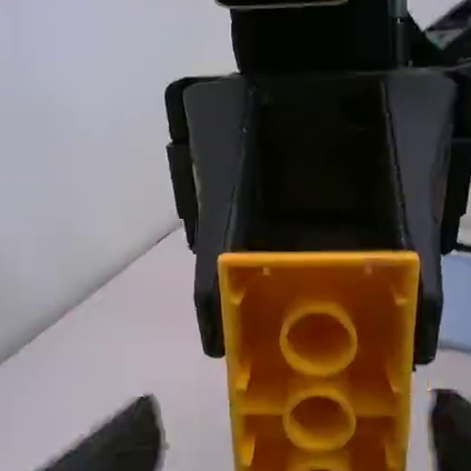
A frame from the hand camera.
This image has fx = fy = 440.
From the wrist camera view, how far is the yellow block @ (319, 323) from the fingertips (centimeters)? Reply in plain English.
The gap from the gripper tips to the yellow block @ (319, 323) is around 2.9 cm.
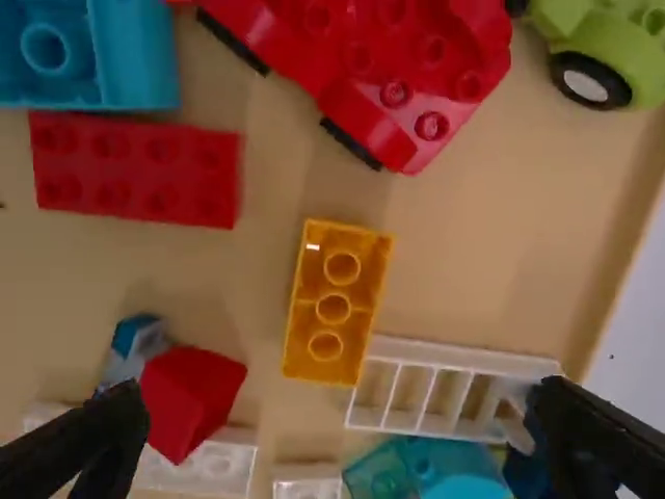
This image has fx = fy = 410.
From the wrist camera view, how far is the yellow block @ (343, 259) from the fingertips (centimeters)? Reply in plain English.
The gap from the gripper tips to the yellow block @ (343, 259) is around 6.4 cm.
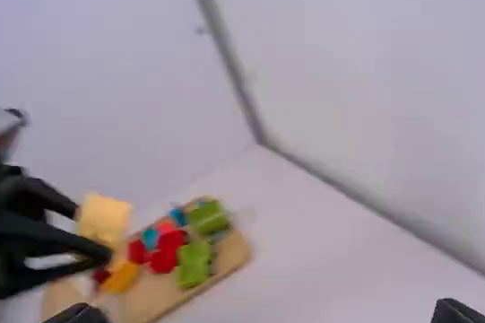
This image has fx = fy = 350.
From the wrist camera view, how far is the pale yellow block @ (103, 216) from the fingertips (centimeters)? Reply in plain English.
The gap from the gripper tips to the pale yellow block @ (103, 216) is around 19.5 cm.
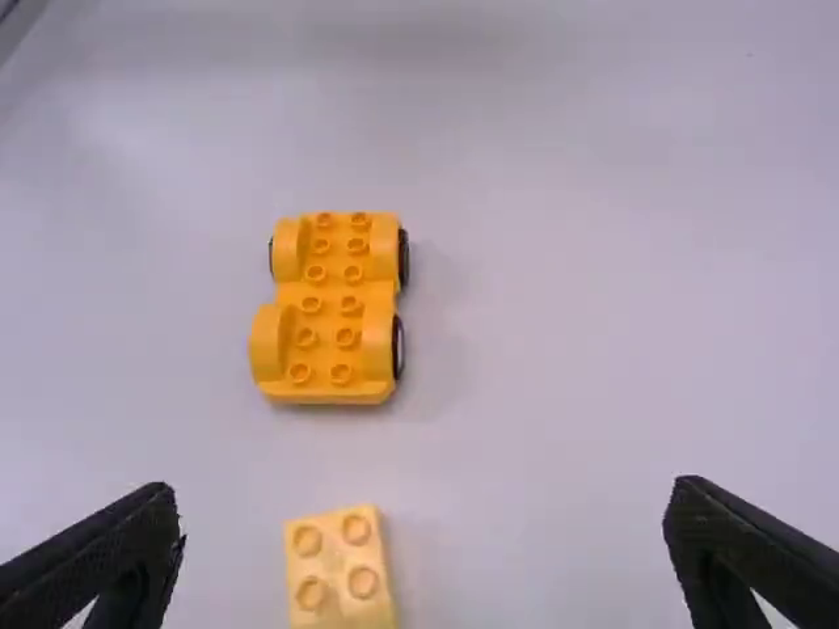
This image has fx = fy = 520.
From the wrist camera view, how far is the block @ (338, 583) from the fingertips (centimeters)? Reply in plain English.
The gap from the gripper tips to the block @ (338, 583) is around 8.7 cm.
